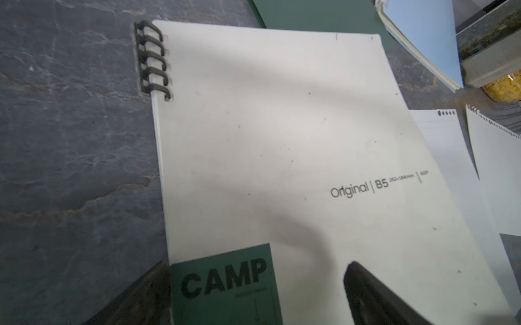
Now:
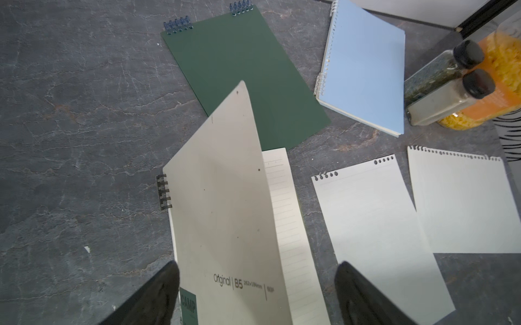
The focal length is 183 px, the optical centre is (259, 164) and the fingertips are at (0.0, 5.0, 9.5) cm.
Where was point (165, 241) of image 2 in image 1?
[135, 158]
